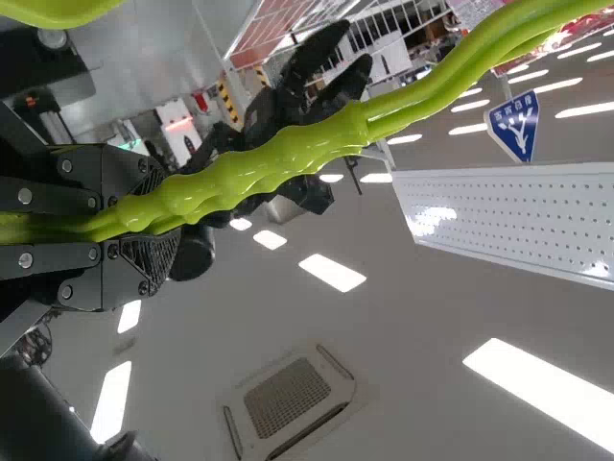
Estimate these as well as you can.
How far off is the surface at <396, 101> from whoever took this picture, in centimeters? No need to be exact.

~12 cm.

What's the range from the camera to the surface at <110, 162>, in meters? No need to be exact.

~0.15 m.

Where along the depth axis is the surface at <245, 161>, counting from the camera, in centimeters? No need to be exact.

~12 cm.

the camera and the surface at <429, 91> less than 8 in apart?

Yep.

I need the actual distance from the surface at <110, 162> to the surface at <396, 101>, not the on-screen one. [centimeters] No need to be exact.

~11 cm.

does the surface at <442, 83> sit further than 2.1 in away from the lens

Yep.

